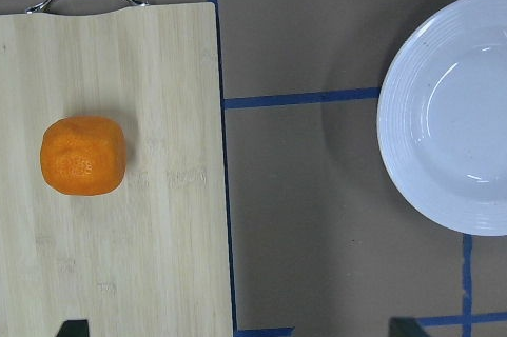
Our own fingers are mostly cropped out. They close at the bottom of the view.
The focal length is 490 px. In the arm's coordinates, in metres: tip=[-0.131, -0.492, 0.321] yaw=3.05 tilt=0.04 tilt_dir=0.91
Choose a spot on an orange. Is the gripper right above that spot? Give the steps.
Orange: at (82, 155)
Where the gripper would land: (216, 171)
Error right in the picture ≈ -0.114 m
Error up in the picture ≈ 0.025 m
Picture right, in the arm's axes = (cos(yaw), sin(yaw)) = (cos(3.05), sin(3.05)) = (-0.996, 0.091)
Picture up, in the arm's axes = (-sin(yaw), cos(yaw)) = (-0.091, -0.996)
Move = error right · picture right + error up · picture up = -0.114 · (-0.996, 0.091) + 0.025 · (-0.091, -0.996) = (0.111, -0.035) m
New position = tip + move = (-0.131, -0.492) + (0.111, -0.035) = (-0.020, -0.527) m
Distance to move = √(0.111² + (-0.035)²) = 0.116 m
Lined up (within 0.02 m)? 0.116 ≥ 0.02, so no
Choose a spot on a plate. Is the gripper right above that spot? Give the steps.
Plate: at (454, 99)
Where the gripper would land: (216, 171)
Error right in the picture ≈ 0.226 m
Error up in the picture ≈ 0.068 m
Picture right, in the arm's axes = (cos(yaw), sin(yaw)) = (cos(3.05), sin(3.05)) = (-0.996, 0.091)
Picture up, in the arm's axes = (-sin(yaw), cos(yaw)) = (-0.091, -0.996)
Move = error right · picture right + error up · picture up = 0.226 · (-0.996, 0.091) + 0.068 · (-0.091, -0.996) = (-0.231, -0.047) m
New position = tip + move = (-0.131, -0.492) + (-0.231, -0.047) = (-0.362, -0.539) m
Distance to move = √((-0.231)² + (-0.047)²) = 0.236 m
Lined up (within 0.02 m)? 0.236 ≥ 0.02, so no
